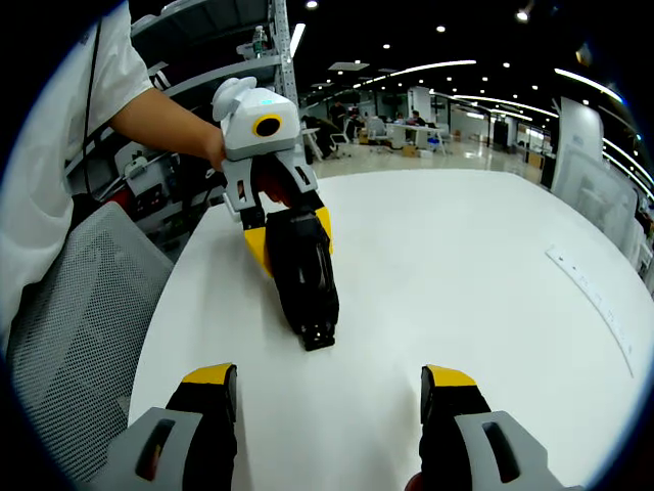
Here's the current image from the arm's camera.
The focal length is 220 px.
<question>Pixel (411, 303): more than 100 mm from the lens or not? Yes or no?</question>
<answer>yes</answer>
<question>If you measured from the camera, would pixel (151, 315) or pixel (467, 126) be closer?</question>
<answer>pixel (151, 315)</answer>
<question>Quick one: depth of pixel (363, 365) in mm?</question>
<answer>154 mm</answer>
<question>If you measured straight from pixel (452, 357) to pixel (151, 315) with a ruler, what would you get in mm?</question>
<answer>368 mm</answer>
